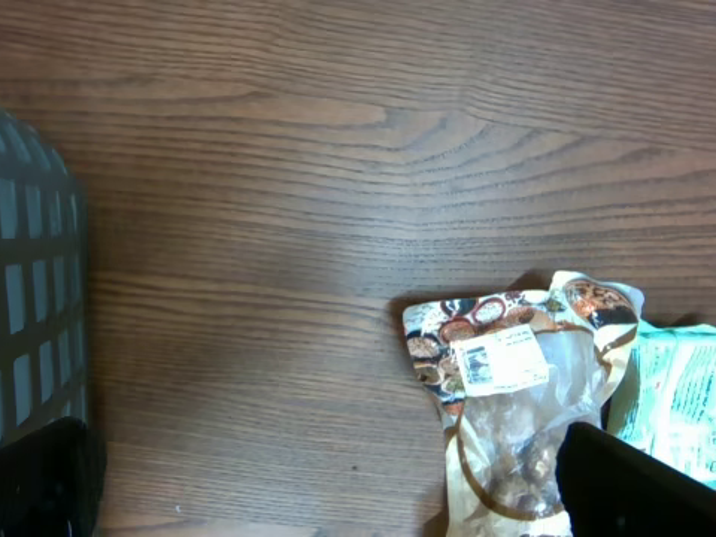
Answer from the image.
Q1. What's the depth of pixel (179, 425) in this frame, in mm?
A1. I'd estimate 314 millimeters.

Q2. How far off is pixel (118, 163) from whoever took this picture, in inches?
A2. Roughly 11.6 inches from the viewpoint.

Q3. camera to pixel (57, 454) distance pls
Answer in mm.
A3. 81 millimeters from the camera.

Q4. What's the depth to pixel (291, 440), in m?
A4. Close to 0.324 meters.

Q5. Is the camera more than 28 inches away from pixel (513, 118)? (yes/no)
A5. No.

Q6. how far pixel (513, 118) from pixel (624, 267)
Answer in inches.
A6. That's roughly 5.0 inches.

